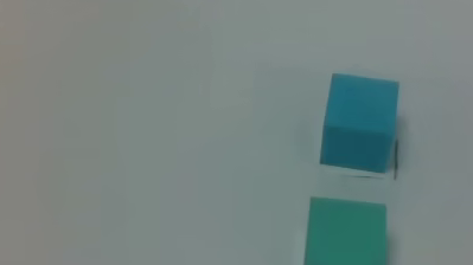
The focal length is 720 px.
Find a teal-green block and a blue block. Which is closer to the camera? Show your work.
Teal-green block: at (346, 250), depth ≈ 36.1 cm
Blue block: at (359, 117), depth ≈ 41.3 cm
Depths: 36.1 < 41.3
Answer: teal-green block
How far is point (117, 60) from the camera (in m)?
0.495
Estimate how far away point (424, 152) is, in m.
0.447
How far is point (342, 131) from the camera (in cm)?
41.3
